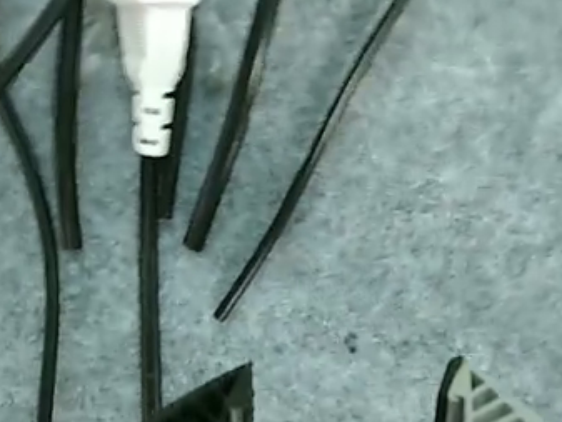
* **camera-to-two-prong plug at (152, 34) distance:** 16.4 cm
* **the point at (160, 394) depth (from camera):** 18.1 cm
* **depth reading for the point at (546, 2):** 16.7 cm
